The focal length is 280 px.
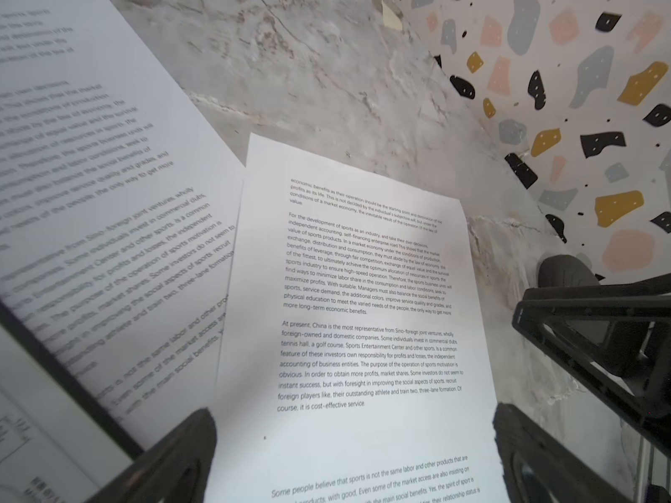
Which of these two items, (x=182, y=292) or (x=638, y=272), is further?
(x=638, y=272)

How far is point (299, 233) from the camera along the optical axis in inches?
7.87

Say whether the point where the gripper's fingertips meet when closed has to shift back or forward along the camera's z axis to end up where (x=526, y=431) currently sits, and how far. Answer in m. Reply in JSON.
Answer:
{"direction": "back", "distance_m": 0.020}

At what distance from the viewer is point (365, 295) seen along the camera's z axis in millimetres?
203

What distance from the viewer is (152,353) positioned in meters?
0.144

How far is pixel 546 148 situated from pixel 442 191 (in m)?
0.224

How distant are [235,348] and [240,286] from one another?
0.110ft

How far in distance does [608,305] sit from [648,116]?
0.337m

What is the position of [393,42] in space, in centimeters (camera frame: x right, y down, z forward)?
(7.0, -23.2, 34.2)

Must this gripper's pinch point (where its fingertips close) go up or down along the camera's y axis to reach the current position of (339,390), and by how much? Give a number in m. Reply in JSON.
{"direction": "down", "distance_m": 0.026}

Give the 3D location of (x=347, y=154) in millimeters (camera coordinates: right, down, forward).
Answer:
(12, -78, 247)

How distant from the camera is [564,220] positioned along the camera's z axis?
0.396m

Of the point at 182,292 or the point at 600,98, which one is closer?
the point at 182,292

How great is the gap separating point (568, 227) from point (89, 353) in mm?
535

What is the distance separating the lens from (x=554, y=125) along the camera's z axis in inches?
14.33

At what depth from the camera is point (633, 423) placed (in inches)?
4.35

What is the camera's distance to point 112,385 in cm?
13.4

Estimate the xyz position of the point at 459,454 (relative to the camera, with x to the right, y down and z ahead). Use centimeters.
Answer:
(8.8, 13.4, 18.7)

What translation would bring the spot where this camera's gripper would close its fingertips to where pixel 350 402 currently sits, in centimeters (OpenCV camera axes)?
(0.4, 3.3, 8.0)

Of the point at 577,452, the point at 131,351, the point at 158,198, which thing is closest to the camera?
the point at 131,351

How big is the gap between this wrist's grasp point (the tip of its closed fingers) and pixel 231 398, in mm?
85

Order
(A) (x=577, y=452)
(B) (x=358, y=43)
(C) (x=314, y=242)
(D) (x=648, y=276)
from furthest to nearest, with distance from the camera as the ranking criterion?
(D) (x=648, y=276), (B) (x=358, y=43), (A) (x=577, y=452), (C) (x=314, y=242)

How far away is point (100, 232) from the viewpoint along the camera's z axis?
15.5cm

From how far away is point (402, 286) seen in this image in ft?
0.721

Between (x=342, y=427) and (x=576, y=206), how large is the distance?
1.424 ft

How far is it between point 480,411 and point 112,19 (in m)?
0.366

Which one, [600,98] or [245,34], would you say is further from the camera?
[600,98]
